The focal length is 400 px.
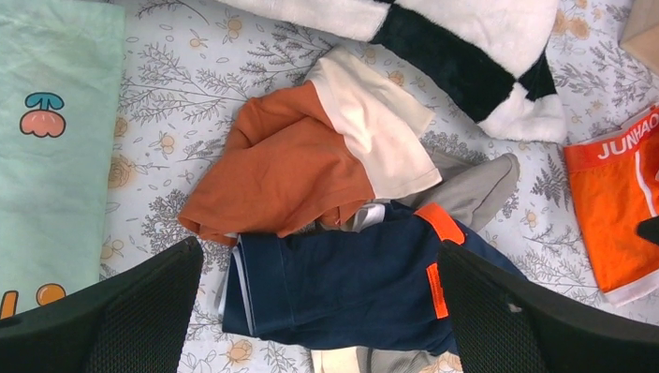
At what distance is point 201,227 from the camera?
33.1 centimetres

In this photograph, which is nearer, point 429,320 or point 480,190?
point 429,320

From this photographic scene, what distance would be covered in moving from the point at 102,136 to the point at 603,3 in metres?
0.612

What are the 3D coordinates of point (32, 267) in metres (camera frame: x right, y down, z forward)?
(-0.226, 0.062, 0.300)

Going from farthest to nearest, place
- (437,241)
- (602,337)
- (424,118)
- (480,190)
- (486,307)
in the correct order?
(424,118) → (480,190) → (437,241) → (486,307) → (602,337)

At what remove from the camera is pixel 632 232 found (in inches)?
18.53

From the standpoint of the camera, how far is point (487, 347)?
0.104m

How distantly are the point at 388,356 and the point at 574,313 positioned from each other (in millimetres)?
320

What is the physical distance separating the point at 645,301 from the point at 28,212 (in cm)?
63.3

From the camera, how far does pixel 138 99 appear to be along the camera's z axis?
0.355 metres

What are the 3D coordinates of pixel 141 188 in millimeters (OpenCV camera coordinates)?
(-161, 2, 343)

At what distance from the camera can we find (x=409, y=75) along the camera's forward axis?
1.412ft

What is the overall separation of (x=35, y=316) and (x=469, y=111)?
0.382 meters

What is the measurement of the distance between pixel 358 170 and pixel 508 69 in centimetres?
16.5

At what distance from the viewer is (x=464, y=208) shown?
38.8 centimetres

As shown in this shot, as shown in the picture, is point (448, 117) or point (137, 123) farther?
point (448, 117)

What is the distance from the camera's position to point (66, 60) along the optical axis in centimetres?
33.6

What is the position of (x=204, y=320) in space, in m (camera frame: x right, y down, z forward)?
(-0.106, 0.114, 0.338)

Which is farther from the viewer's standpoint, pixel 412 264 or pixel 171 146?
pixel 171 146

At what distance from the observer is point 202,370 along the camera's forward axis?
0.331 metres

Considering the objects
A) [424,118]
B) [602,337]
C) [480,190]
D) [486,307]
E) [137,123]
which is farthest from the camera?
[424,118]

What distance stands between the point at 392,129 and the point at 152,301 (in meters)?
0.308

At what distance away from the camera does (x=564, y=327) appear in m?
0.072
